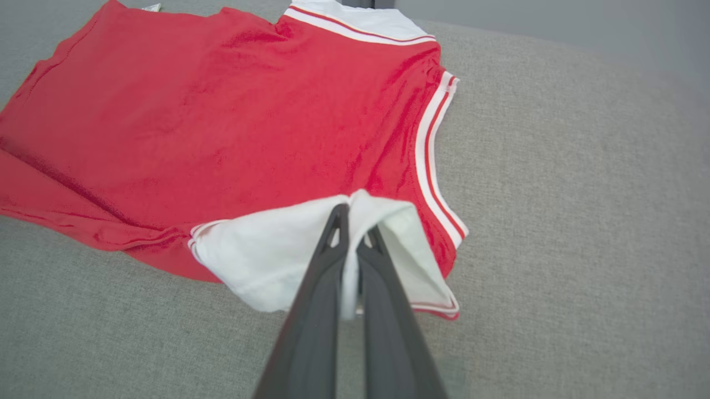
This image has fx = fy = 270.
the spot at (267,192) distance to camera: 21 centimeters
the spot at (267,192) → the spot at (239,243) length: 9 centimeters
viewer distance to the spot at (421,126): 23 centimeters
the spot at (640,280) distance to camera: 19 centimeters
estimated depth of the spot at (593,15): 45 centimeters
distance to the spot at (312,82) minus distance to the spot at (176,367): 8 centimeters
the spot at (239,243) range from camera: 12 centimeters
